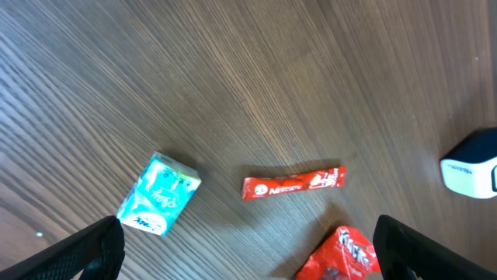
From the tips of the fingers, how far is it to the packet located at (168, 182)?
6.4 inches
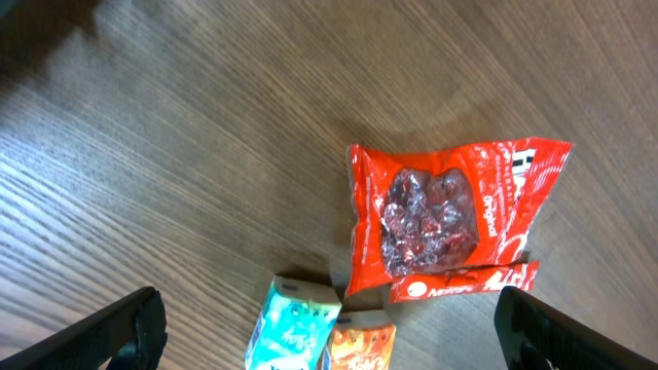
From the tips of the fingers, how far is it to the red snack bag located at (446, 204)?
6.1 inches
